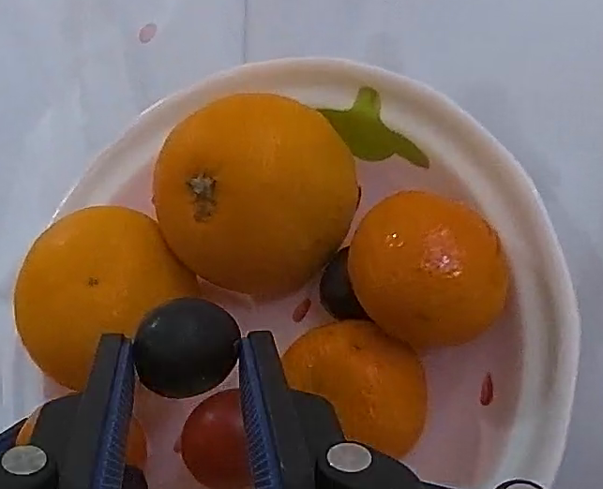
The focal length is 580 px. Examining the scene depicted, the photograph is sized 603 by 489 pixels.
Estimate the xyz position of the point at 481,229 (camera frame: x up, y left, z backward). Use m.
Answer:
(0.003, -0.045, -0.139)

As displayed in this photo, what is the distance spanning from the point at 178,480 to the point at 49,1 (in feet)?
0.80

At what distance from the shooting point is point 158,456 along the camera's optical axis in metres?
0.19

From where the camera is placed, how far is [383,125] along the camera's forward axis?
177 millimetres

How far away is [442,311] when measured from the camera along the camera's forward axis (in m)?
0.14

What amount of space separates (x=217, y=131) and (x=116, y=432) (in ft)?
0.31

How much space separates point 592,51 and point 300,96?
0.323 ft

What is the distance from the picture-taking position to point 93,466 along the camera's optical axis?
7.4 cm

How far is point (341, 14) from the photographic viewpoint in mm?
201

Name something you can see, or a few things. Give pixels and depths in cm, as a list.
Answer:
- plate (538, 425): 13.1 cm
- dark grape (187, 341): 11.8 cm

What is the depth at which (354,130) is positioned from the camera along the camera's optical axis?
18.3cm

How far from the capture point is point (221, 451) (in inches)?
6.35

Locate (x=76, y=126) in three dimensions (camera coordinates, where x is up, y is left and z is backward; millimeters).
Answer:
(52, 99, -239)

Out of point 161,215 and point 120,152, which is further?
point 120,152

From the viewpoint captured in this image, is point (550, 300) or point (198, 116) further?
point (198, 116)

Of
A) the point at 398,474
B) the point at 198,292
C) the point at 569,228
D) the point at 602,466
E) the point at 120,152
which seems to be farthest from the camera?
the point at 120,152

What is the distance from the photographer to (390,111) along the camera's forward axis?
17.4cm

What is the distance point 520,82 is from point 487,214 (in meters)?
0.05
